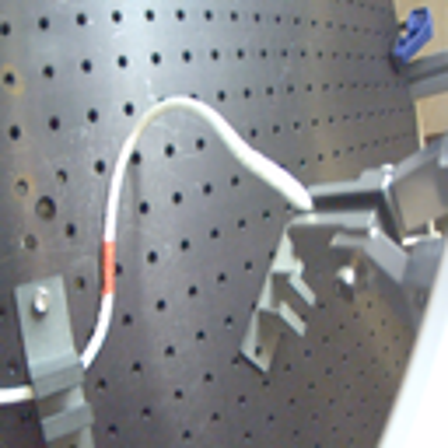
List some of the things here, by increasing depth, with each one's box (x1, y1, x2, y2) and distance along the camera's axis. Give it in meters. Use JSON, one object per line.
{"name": "gray cable clip bracket", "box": [14, 276, 94, 448], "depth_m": 0.166}
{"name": "gray cable clip bracket", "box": [242, 231, 315, 374], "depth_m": 0.263}
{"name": "blue clamp", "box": [392, 7, 434, 66], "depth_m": 0.415}

